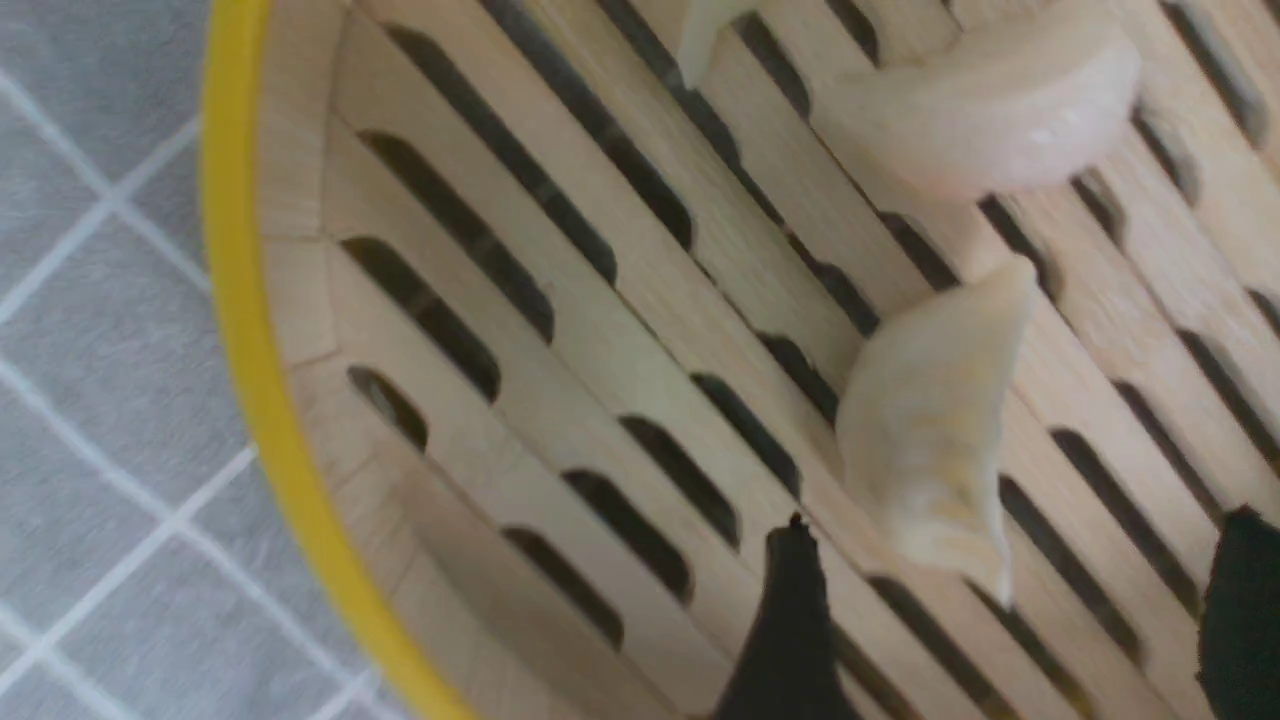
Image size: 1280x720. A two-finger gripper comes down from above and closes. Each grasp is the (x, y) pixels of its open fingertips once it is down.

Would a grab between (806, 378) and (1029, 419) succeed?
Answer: Yes

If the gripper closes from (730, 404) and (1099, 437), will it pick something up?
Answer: Yes

